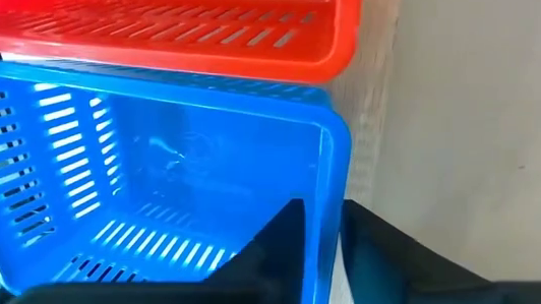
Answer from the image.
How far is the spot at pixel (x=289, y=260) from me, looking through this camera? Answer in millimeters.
66mm
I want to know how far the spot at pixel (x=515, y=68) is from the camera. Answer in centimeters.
14.6cm
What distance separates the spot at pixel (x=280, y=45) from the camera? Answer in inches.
3.6in
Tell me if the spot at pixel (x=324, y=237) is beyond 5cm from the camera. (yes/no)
Yes
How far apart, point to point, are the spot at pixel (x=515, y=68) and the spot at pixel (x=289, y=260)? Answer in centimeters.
14.9cm
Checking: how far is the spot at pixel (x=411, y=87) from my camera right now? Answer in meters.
0.166m
